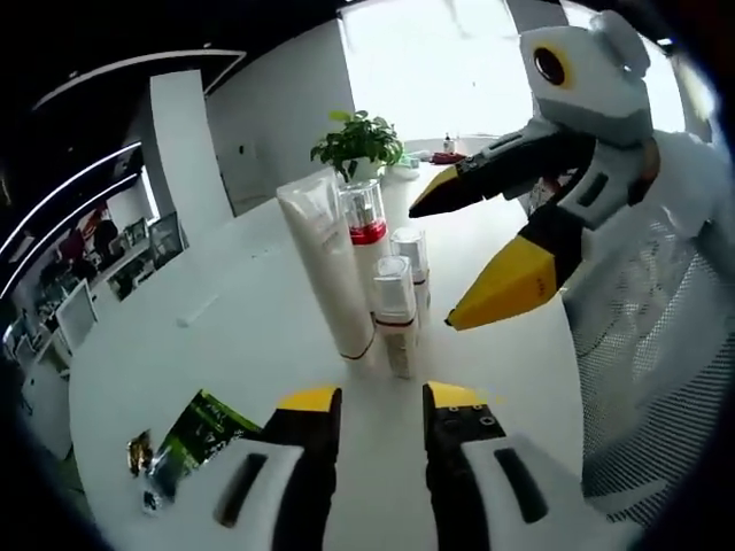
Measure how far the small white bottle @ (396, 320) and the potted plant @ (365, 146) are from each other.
Roughly 878 millimeters.

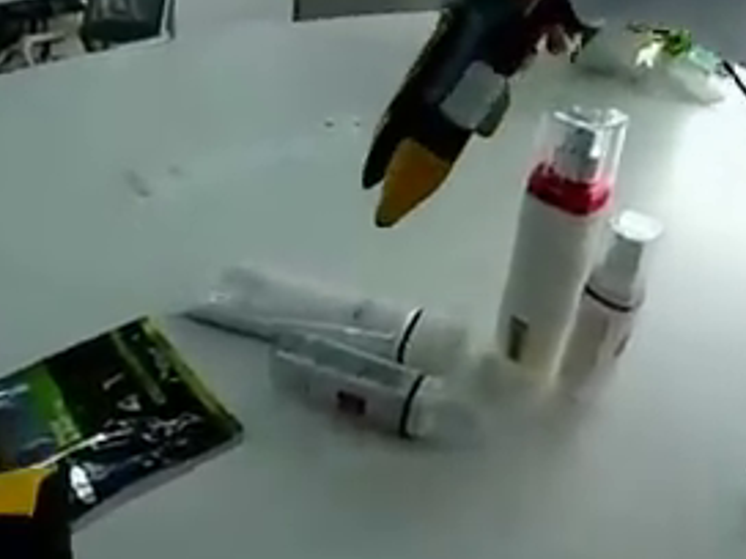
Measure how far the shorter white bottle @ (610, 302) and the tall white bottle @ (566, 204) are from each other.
Roughly 56 millimeters.

